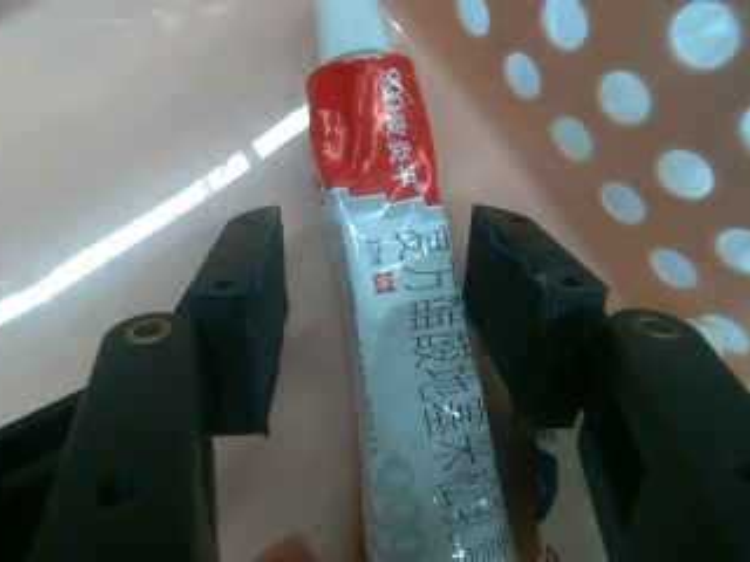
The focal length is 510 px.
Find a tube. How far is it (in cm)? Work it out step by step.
Location: (434, 497)
Endpoints: (343, 292), (458, 272)
Span in the image = sqrt((458 - 343)^2 + (292 - 272)^2) = 117 px
Actual span: about 2.2 cm
Distance from the camera = focal length * actual span / span in the image = 510 * 2.2 / 117 = 9.6 cm
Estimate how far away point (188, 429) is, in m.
0.055
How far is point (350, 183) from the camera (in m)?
0.095
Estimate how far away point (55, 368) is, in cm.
10.6
